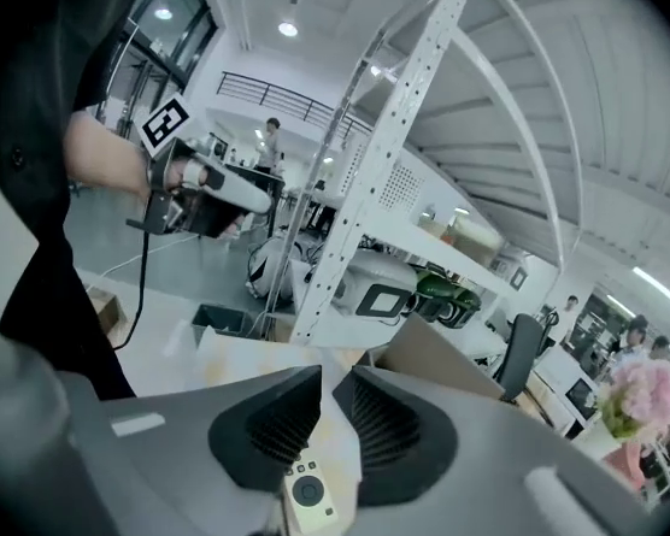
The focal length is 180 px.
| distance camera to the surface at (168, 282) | 92.2cm |
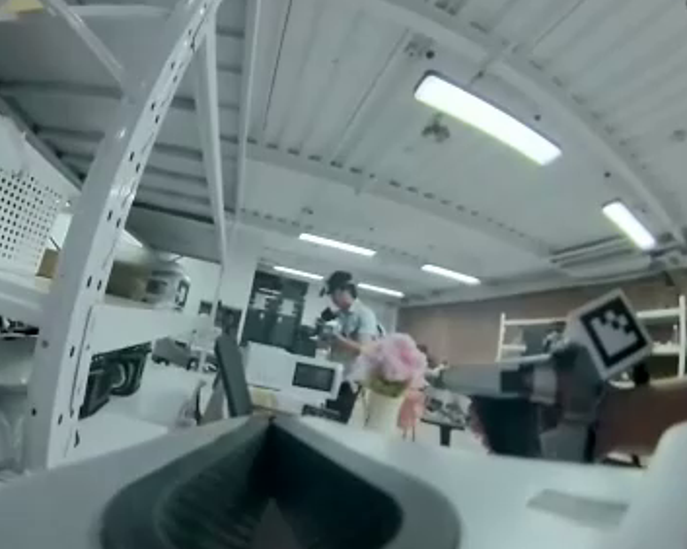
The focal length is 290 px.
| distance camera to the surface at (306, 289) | 485.5cm |
